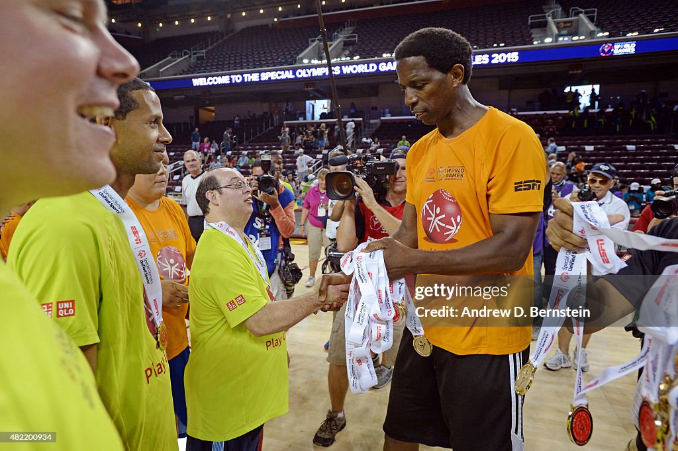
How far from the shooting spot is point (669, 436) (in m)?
0.87

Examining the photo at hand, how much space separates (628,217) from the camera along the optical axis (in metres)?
3.43

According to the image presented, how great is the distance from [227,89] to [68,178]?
61.1ft

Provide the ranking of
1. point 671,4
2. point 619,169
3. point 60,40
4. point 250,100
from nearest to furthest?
point 60,40 < point 619,169 < point 671,4 < point 250,100

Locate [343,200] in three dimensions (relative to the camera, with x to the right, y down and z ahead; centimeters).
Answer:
(2, -14, 218)

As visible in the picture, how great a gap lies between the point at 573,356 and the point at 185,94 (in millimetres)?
19069

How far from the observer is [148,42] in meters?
23.4

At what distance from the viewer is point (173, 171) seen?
14828 mm

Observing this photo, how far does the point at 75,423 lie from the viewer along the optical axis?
1.16 feet

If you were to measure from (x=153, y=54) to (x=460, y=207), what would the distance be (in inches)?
991

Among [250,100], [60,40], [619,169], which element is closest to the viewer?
[60,40]

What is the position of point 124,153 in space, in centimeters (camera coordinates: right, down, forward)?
(-71, -24, 135)

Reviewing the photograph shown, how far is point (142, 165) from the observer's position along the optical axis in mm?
1387

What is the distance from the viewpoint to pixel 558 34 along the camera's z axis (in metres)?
13.4

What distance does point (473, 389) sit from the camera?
4.47 feet

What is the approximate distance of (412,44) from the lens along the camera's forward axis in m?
1.42

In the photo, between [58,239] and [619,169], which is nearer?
[58,239]

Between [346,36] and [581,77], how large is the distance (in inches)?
388

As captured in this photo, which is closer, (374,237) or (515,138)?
(515,138)

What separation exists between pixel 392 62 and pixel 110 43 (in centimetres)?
1416

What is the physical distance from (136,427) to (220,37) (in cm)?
2474

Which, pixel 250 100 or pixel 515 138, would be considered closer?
pixel 515 138

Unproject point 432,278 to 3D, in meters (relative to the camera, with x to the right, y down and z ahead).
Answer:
(0.35, 0.20, 1.54)
